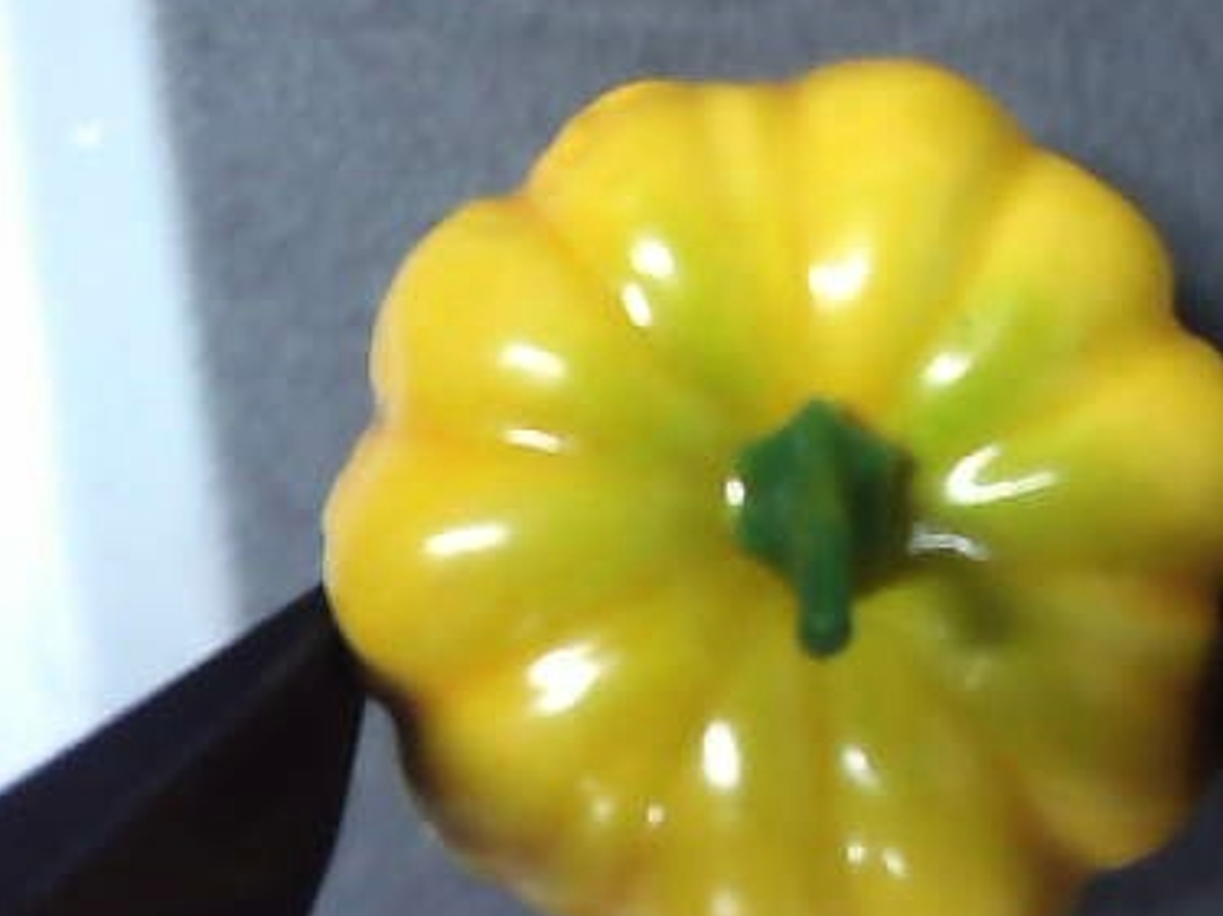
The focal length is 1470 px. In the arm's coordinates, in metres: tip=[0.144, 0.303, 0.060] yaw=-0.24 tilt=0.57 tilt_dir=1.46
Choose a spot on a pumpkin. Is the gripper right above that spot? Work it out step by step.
Pumpkin: pixel (797, 529)
Where the gripper would land: (794, 622)
Gap right in the image ≈ 0.002 m
Gap up in the image ≈ 0.007 m
Image right, in the arm's axes = (cos(yaw), sin(yaw)) = (cos(-0.24), sin(-0.24)) = (0.971, -0.238)
Image up, in the arm's axes = (-sin(yaw), cos(yaw)) = (0.238, 0.971)
Move = gap right * image right + gap up * image up = 0.002 * (0.971, -0.238) + 0.007 * (0.238, 0.971) = (0.004, 0.006) m
New position = tip + move = (0.144, 0.303) + (0.004, 0.006) = (0.148, 0.309) m
Distance to move = sqrt(0.004^2 + 0.006^2) = 0.007 m
Lined up (within 0.02 m)? 0.007 < 0.02, so yes
